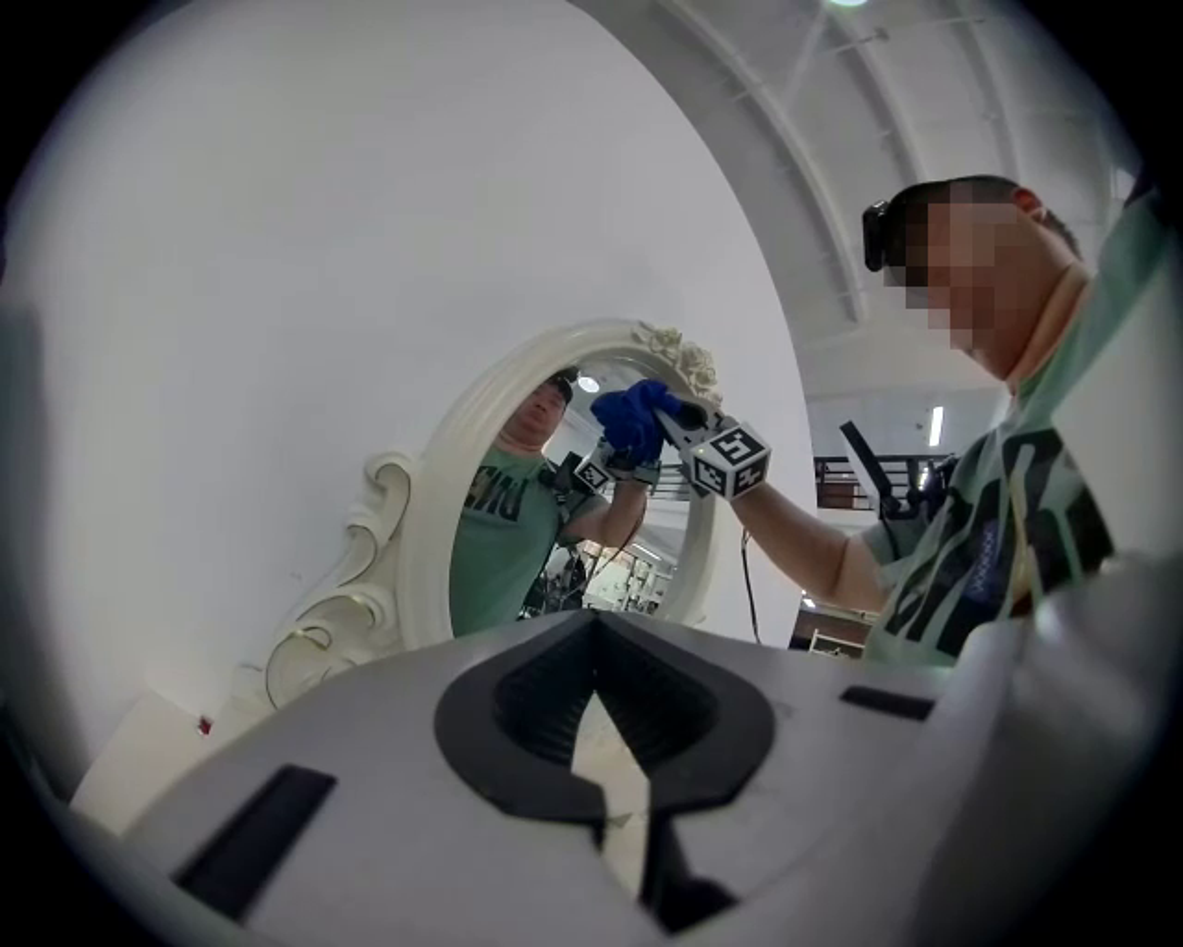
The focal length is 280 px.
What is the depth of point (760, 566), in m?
0.82
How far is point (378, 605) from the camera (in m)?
0.20
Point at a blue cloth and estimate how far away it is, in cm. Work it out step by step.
Position in the image: (625, 413)
Endpoints: (617, 449), (647, 380)
Size in the image = √((647 - 617)² + (449 - 380)²) = 75 px
Physical size ≈ 11.9 cm
Distance = focal length · physical size / size in the image = 280 · 11.9 / 75 = 44.4 cm
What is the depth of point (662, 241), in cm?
50.8
